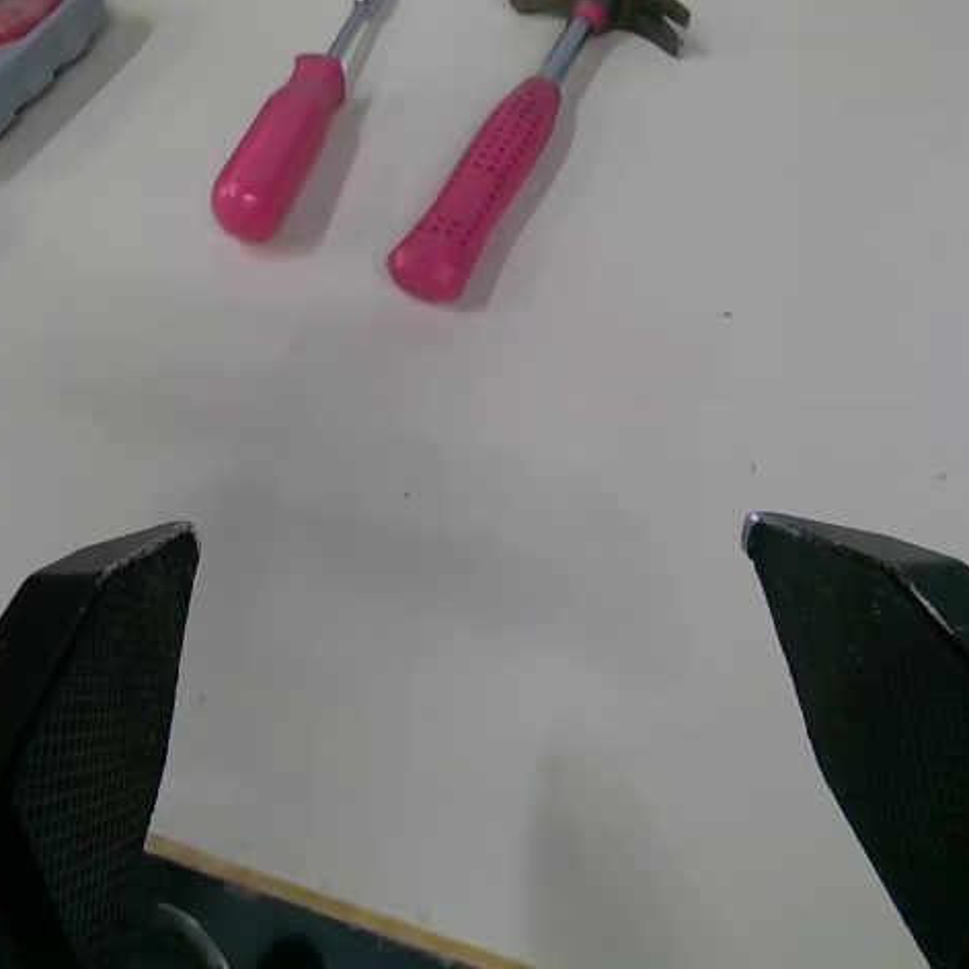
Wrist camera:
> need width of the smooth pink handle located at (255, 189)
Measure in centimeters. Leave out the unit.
2.2
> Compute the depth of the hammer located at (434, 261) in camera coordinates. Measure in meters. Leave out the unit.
0.223
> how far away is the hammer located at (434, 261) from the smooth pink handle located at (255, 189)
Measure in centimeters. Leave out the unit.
6.0
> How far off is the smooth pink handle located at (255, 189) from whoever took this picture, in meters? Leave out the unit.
0.237
